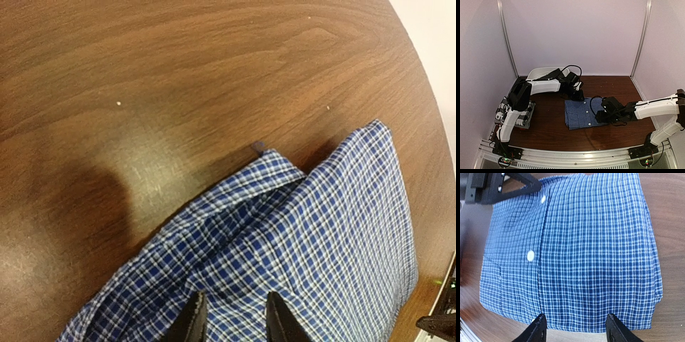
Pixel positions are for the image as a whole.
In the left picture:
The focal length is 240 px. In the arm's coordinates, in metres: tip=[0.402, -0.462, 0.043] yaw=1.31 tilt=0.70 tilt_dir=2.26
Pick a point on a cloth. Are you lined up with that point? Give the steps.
Cloth: pixel (335, 236)
Where the gripper would land if lowered straight down: (224, 293)
Offset right in the picture ≈ 0.063 m
Offset up in the picture ≈ 0.025 m
Picture right, in the arm's axes = (cos(yaw), sin(yaw)) = (cos(1.31), sin(1.31)) = (0.258, 0.966)
Picture up, in the arm's axes = (-sin(yaw), cos(yaw)) = (-0.966, 0.258)
Move = offset right × picture right + offset up × picture up = 0.063 × (0.258, 0.966) + 0.025 × (-0.966, 0.258) = (-0.008, 0.067) m
New position = tip + move = (0.402, -0.462) + (-0.008, 0.067) = (0.394, -0.395) m
Length of the move = √((-0.008)² + 0.067²) = 0.067 m
Lined up (within 0.02 m)? 0.067 ≥ 0.02, so no
